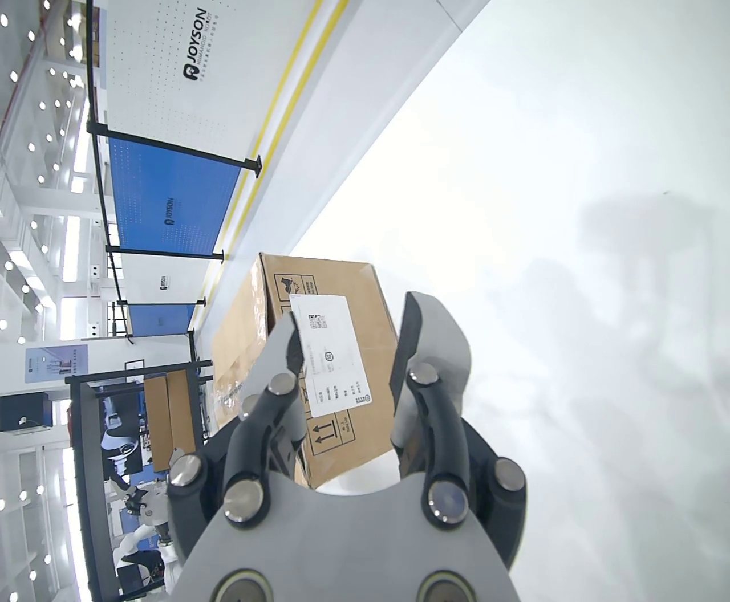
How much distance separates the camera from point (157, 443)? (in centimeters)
80.8 cm.
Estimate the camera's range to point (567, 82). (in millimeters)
208 mm.
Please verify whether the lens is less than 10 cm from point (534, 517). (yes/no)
No.
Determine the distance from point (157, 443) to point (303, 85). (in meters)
1.977 m.
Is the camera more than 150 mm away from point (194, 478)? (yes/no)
No.
